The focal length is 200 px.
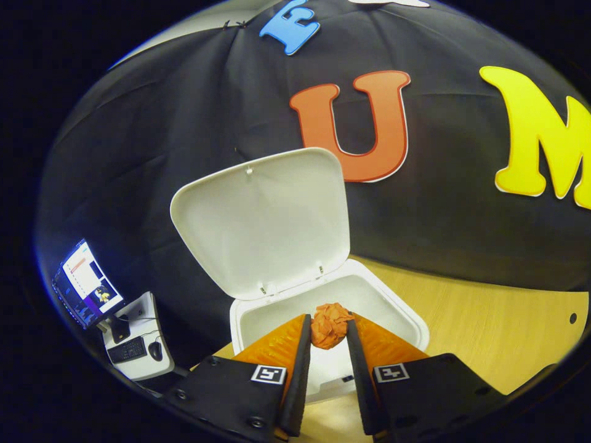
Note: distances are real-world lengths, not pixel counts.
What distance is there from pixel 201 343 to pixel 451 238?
1.15 m

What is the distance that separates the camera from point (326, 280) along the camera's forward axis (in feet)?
0.88

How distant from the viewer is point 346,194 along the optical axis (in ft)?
1.62

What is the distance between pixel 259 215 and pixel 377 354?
0.590 ft

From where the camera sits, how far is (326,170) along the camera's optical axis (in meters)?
0.21

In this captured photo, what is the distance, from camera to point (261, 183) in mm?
195

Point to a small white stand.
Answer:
(151, 366)

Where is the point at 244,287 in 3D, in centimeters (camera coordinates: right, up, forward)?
(-7.2, -9.9, 24.7)

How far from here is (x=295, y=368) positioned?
2.77 inches

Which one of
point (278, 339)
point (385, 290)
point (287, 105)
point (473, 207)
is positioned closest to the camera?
point (278, 339)

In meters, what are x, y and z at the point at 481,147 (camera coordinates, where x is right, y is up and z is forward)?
(0.322, 0.159, 0.208)

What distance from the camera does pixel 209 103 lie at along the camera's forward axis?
524mm

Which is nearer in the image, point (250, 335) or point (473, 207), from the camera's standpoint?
point (250, 335)

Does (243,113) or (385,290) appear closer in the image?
(385,290)

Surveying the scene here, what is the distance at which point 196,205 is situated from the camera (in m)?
0.18

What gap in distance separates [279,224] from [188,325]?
874 millimetres

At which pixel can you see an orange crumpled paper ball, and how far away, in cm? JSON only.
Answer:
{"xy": [329, 325], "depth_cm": 11.7}

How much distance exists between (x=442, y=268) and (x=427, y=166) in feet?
1.02

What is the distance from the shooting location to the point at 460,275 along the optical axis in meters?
0.38
